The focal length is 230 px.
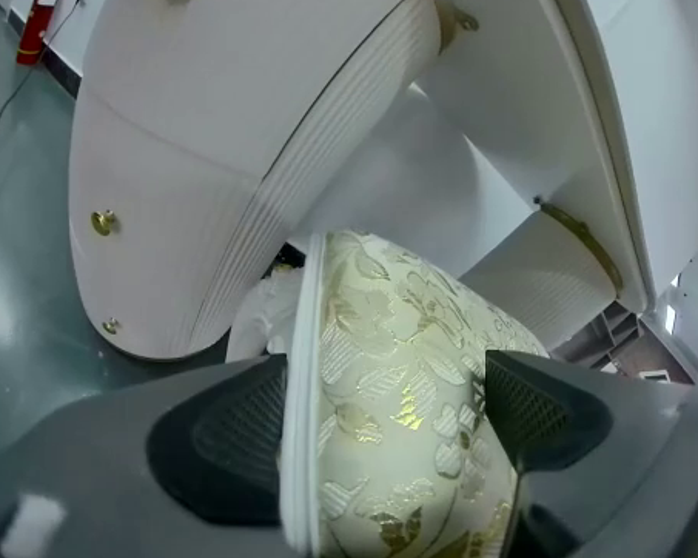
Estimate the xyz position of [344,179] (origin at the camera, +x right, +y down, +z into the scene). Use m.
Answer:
(-0.019, -0.297, 0.660)

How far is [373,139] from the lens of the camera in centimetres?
58.4

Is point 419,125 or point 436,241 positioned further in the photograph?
point 436,241

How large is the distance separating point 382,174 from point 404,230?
203mm

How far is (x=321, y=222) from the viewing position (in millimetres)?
750

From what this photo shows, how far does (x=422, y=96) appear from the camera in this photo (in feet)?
1.659

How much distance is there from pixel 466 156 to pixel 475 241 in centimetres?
31.6

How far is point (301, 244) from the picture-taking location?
0.741 metres

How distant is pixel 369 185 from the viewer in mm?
668

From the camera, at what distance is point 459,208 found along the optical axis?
2.275 feet

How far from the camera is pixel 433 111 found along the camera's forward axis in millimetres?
525

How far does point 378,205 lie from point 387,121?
25.9 centimetres

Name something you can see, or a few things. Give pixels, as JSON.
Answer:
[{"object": "hollow", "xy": [201, 131]}, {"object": "cushion", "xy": [389, 349]}]

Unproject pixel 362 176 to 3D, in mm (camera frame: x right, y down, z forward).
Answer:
(36, -306, 651)

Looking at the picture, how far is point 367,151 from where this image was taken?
23.86 inches

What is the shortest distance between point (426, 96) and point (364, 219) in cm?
42.2
